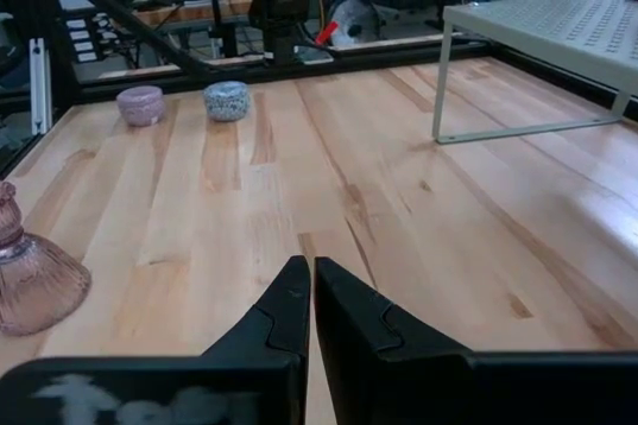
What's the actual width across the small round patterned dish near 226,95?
5.8 cm

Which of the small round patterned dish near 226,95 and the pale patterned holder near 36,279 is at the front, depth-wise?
The pale patterned holder, I think.

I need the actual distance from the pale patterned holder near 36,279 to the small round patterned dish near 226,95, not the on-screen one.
Just about 33.0 cm.

